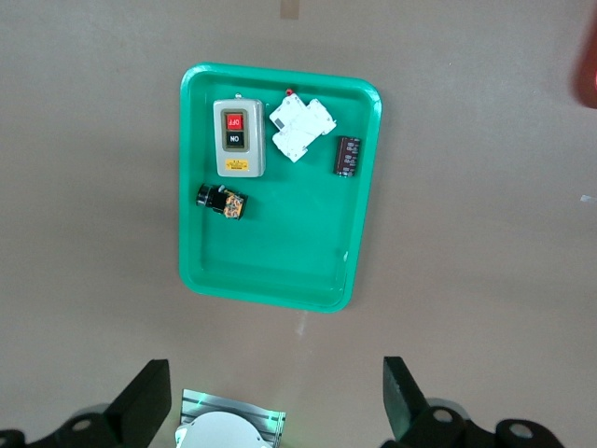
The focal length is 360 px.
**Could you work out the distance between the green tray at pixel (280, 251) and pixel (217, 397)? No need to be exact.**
roughly 32 cm

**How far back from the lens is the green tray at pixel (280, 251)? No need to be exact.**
roughly 56 cm

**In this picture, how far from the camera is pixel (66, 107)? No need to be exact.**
roughly 52 cm

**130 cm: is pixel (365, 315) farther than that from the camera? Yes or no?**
no

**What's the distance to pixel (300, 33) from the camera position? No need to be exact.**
roughly 46 cm

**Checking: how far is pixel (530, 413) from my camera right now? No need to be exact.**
roughly 60 cm

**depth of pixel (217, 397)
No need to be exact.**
roughly 66 cm

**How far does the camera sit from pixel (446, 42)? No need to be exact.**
roughly 45 cm

